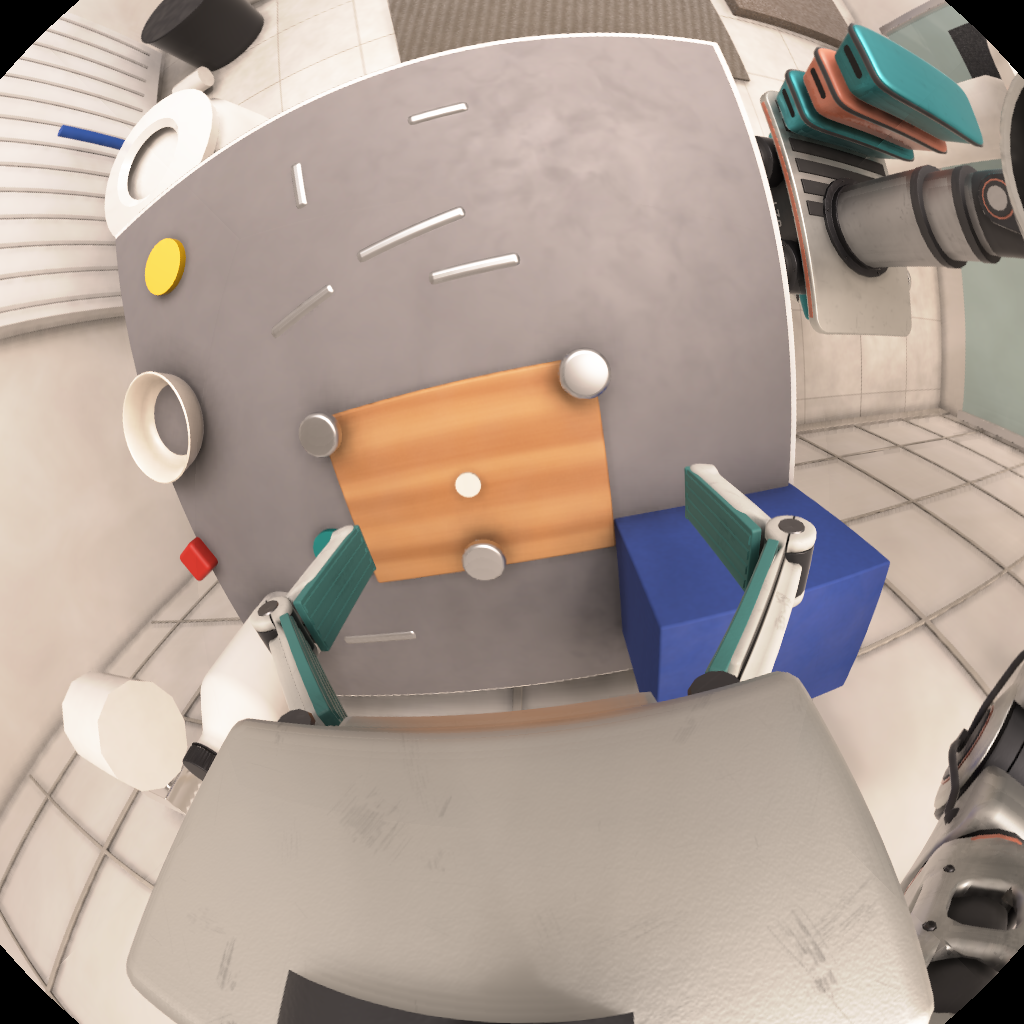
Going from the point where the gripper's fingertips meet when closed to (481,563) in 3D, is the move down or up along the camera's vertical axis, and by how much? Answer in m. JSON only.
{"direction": "down", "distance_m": 0.037}

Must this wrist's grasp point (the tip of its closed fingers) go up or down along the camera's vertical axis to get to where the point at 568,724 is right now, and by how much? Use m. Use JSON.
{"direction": "down", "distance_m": 0.025}

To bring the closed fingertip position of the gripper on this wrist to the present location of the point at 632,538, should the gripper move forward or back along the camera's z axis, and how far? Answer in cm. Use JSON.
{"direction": "forward", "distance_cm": 12.4}

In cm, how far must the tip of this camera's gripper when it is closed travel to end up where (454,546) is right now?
17.8

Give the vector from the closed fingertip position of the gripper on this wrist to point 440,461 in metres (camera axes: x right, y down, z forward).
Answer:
(-0.059, -0.043, 0.136)

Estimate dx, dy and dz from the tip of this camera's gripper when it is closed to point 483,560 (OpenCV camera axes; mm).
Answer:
(-26, 35, 145)

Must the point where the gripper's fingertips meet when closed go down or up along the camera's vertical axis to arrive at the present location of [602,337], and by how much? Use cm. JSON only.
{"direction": "up", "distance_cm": 13.0}

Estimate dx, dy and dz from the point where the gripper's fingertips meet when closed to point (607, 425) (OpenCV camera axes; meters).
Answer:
(0.069, -0.070, 0.125)

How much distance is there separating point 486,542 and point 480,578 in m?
0.032

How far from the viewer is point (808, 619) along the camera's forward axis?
0.206 metres

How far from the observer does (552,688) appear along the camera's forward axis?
0.475 meters

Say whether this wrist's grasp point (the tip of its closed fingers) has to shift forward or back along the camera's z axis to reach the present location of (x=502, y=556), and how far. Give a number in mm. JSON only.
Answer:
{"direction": "forward", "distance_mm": 144}

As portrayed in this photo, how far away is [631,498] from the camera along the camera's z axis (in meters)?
0.323

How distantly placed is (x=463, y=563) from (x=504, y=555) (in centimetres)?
3.4

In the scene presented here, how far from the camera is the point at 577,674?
16.22 inches

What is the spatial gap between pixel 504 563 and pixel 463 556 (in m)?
0.033

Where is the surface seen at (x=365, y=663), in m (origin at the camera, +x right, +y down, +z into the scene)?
(-0.166, 0.172, 0.416)

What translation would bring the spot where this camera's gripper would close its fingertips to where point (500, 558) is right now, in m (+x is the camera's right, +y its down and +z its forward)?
(-0.013, 0.033, 0.144)

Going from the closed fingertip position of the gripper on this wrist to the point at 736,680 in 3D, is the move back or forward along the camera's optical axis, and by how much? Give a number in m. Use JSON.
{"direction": "back", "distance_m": 0.121}

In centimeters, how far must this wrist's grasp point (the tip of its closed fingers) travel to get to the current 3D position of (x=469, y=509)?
15.8
